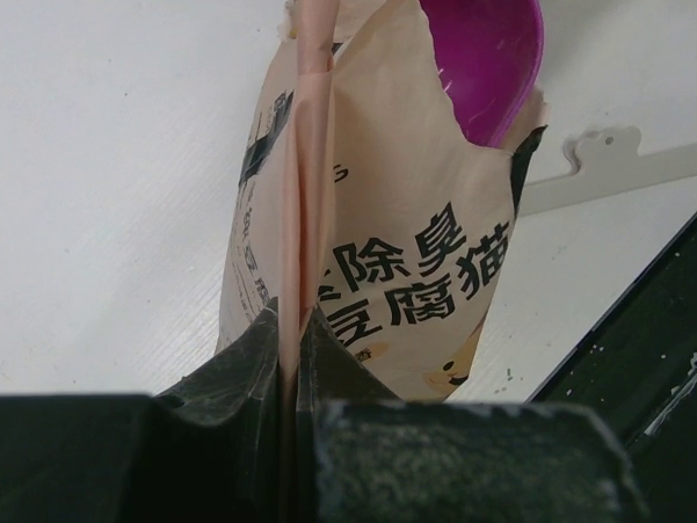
Measured horizontally, which side edge of the photo is a longer distance from the purple scoop at 477,0: right or left?
Left
In a list sorted by decreasing x-coordinate, would an object exactly at the image centre come before or after the purple scoop at 477,0?
After
